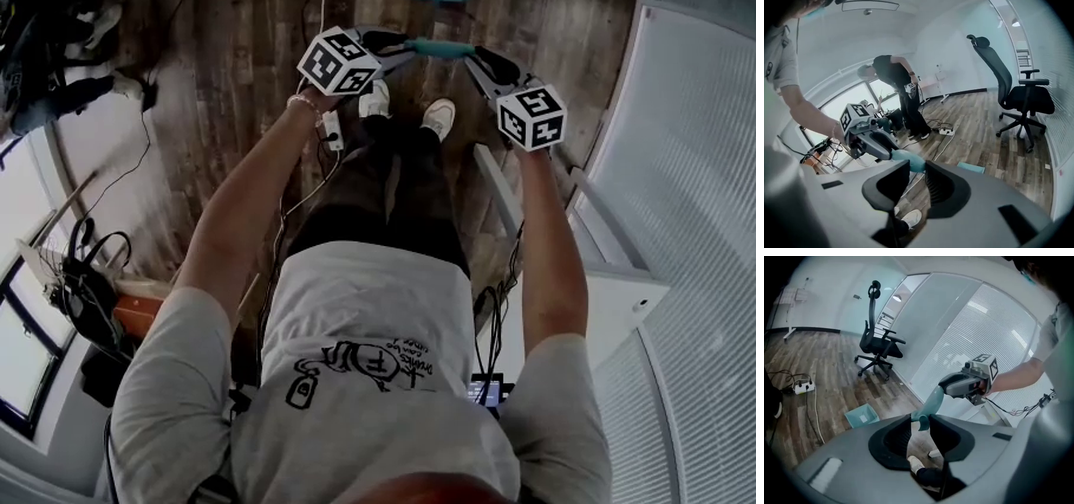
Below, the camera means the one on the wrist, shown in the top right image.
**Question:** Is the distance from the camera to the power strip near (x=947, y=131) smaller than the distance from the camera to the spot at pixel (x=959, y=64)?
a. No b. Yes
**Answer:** b

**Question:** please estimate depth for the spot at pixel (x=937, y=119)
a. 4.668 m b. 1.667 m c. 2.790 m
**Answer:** b

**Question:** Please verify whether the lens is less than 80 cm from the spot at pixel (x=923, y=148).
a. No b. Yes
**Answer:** a

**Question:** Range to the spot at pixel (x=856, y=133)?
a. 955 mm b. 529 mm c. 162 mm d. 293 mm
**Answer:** c

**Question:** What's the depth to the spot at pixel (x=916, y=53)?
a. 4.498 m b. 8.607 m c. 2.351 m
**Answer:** c

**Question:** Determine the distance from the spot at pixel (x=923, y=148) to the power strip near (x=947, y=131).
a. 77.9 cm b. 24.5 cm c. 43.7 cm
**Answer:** c

